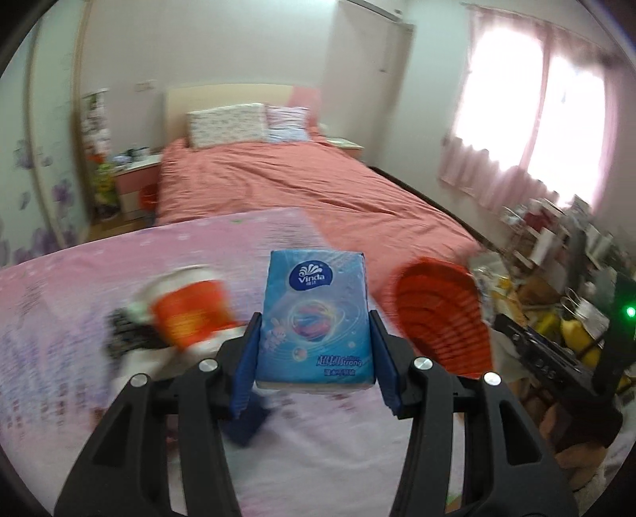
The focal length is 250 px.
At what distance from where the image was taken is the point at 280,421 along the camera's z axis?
20.0 centimetres

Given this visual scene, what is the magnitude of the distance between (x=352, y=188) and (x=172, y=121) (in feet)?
5.143

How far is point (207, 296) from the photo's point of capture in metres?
0.210

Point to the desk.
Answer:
(79, 278)

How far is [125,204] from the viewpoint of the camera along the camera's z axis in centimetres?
145.8

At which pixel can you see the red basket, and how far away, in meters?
[441, 318], 0.498 meters

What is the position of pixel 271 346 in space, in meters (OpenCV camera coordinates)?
(-0.018, 0.035, 0.093)

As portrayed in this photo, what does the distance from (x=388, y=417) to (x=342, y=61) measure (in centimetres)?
287.0

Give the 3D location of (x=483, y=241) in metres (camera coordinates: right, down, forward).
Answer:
(1.695, -0.183, 2.055)

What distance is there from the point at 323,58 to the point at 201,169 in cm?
176.0

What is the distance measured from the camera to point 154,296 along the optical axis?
176 millimetres

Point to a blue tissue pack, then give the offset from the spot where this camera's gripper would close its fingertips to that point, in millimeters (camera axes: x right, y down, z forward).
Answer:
(315, 318), offset (0, -10, -30)

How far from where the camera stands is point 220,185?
3.754ft

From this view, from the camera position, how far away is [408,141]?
2.557 metres

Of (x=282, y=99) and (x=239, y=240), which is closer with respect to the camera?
(x=239, y=240)

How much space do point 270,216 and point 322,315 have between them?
1.353 feet

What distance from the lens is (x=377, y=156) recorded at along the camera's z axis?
9.943 ft

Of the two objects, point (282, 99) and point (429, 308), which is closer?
point (429, 308)

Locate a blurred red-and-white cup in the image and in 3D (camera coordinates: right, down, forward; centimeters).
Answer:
(191,313), at (-10.9, 4.7, 18.9)

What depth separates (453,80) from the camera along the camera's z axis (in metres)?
1.779

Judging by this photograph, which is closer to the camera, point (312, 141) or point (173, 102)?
point (173, 102)
